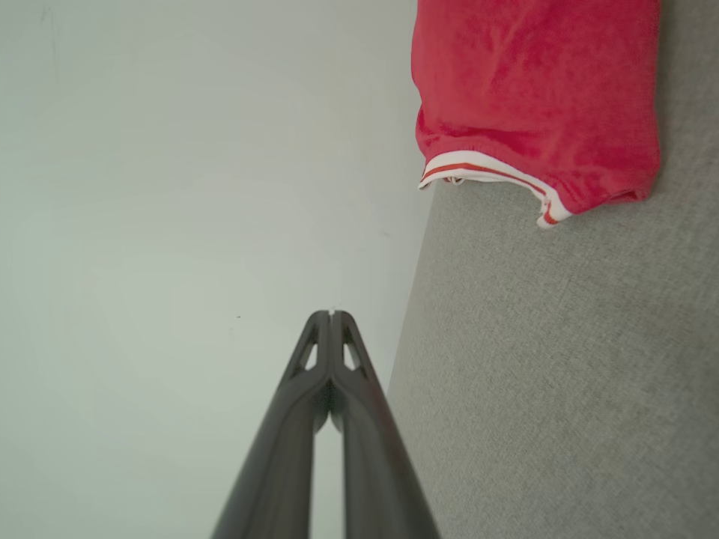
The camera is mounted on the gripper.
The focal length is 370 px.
In this image, is the spot at column 389, row 118 over 17 cm away from the camera? True or false?
true
What distance separates the spot at column 517, row 31 from the camera? Measure in cm.
around 14.2 cm
hey which is further back, the spot at column 639, row 520 or the spot at column 186, row 301
the spot at column 186, row 301
So how far away from us is the spot at column 383, row 131 in this picture? Measure in cm.
around 42.3 cm
Depth of the spot at column 365, row 295 from the viewer? Measure in cm.
around 44.2 cm
